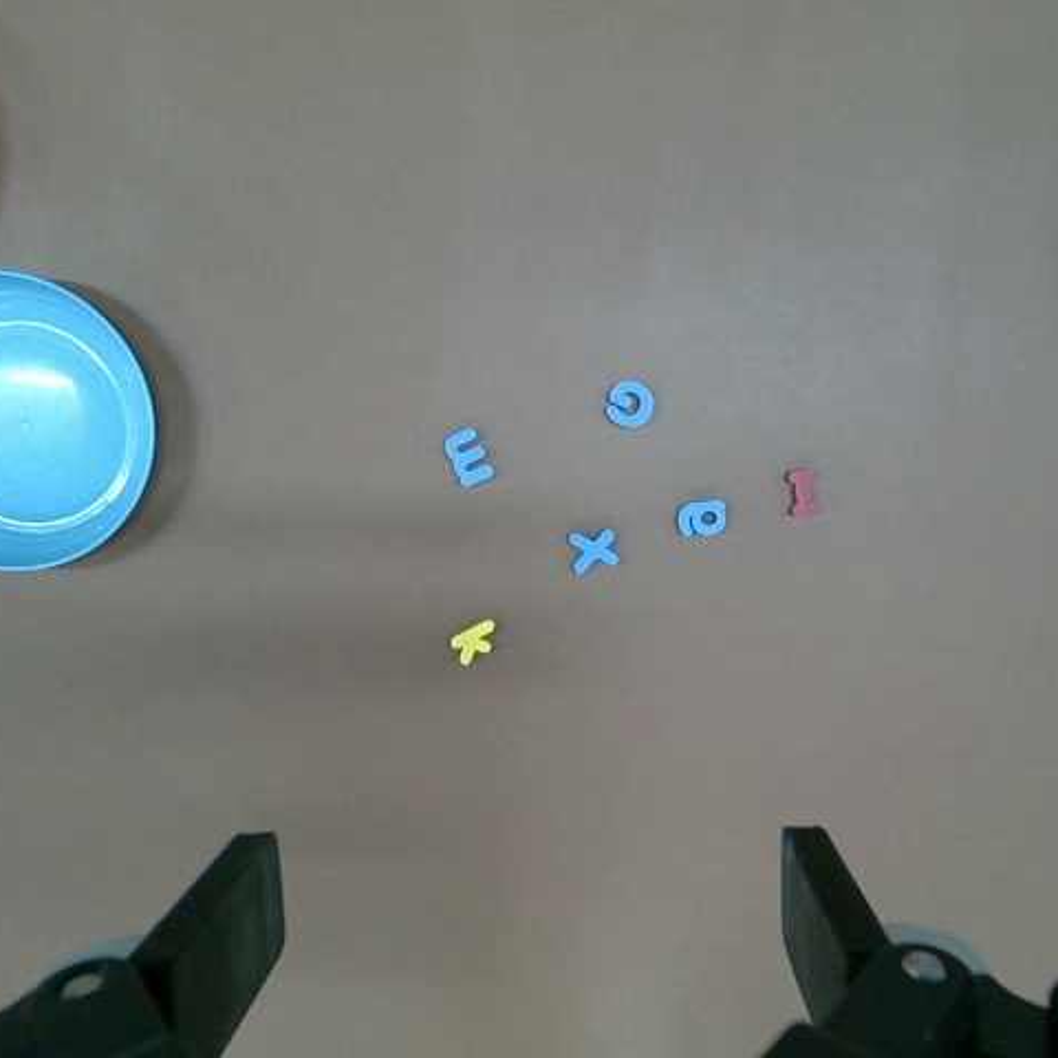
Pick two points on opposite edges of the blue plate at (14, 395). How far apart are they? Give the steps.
Actual size ≈ 19.6 cm
Edges: (16, 274), (16, 569)
Size in pixels = 569 − 274 = 295 px
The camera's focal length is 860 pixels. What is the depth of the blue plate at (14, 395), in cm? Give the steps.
Depth = focal length × actual size ÷ size in pixels = 860 × 19.6 ÷ 295 = 57.1 cm
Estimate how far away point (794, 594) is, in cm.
60.4
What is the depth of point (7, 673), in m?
0.609
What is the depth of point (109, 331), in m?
0.559
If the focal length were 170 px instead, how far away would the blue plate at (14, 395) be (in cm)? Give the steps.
Depth = focal length × actual size ÷ size in pixels = 170 × 19.6 ÷ 295 = 11.3 cm
